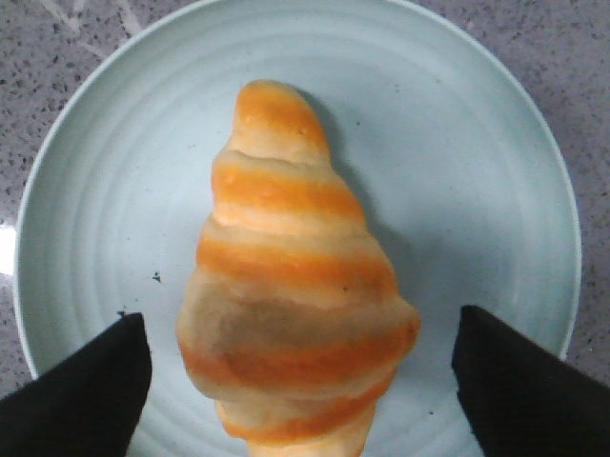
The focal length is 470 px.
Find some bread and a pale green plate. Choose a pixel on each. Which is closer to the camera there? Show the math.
Bread: pixel (297, 327), depth ≈ 14.6 cm
Pale green plate: pixel (448, 156), depth ≈ 19.4 cm
Compare the depths: 14.6 < 19.4
Closer: bread
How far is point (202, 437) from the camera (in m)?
0.183
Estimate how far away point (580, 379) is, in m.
0.081
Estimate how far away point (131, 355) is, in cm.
10.0
